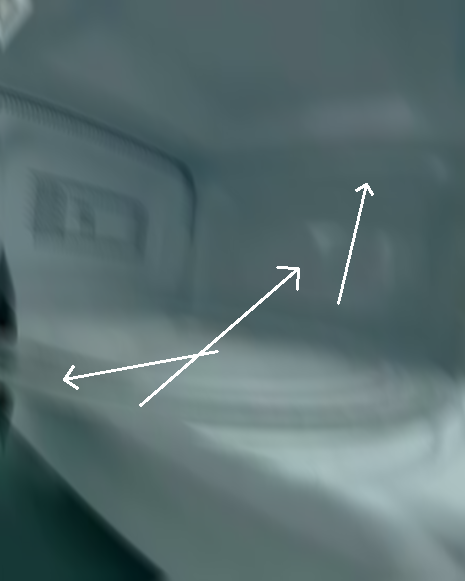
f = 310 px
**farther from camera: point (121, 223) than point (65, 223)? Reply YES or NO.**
YES

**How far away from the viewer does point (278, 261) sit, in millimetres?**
328

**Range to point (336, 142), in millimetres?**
292

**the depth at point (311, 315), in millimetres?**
306

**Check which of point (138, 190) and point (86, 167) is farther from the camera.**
point (138, 190)

